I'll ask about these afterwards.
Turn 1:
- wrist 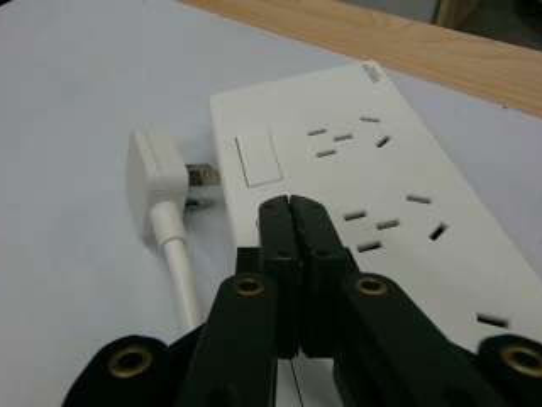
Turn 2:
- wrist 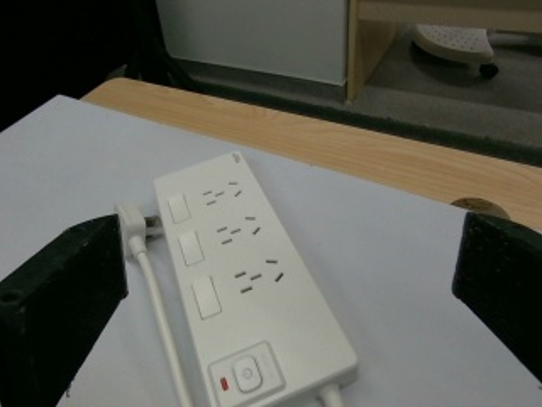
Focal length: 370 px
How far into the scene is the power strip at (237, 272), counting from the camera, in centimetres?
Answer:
It's roughly 25.2 cm from the lens.
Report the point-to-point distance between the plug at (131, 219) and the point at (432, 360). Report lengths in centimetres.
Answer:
About 23.0 cm, straight-line.
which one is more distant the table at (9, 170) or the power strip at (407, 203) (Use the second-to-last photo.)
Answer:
That would be the table.
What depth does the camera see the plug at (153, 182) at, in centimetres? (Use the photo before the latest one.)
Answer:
About 13.3 cm.
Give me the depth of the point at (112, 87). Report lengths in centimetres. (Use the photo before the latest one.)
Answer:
Looks like 23.3 cm.
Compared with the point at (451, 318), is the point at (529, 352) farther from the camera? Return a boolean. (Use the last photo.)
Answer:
False
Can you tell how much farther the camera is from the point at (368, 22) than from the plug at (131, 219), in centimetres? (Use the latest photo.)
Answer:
Just about 113.7 cm.
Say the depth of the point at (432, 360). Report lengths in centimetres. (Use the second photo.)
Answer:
About 22.4 cm from the camera.
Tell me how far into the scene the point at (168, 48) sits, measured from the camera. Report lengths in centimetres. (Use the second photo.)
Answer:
Roughly 179.1 cm from the viewpoint.
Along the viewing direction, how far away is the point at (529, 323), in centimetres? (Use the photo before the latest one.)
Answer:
10.0 cm from the camera.
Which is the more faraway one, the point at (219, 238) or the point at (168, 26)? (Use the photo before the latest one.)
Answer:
The point at (168, 26) is more distant.
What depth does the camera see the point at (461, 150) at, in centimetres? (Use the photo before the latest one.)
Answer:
The depth is 17.5 cm.
